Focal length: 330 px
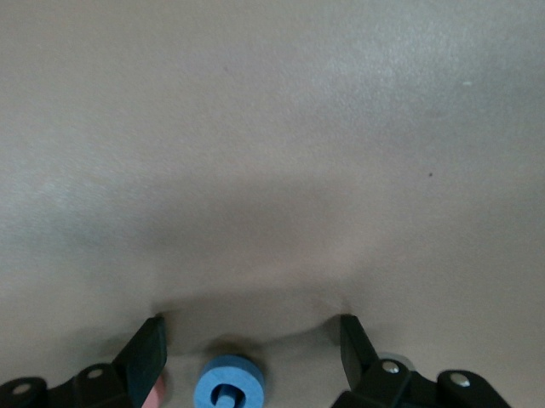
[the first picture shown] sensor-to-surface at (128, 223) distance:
142 mm
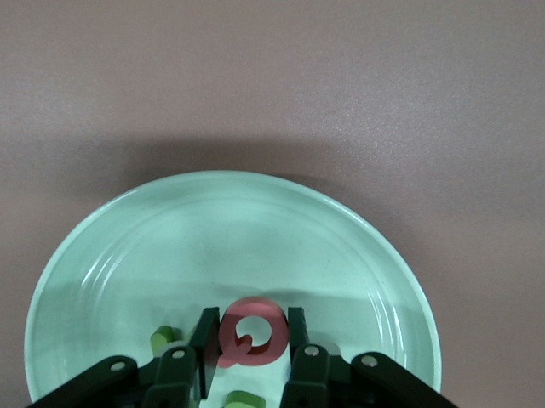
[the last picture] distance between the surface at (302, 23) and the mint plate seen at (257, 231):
100 mm
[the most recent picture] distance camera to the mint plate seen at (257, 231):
163 mm
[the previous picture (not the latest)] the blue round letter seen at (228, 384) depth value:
148 mm
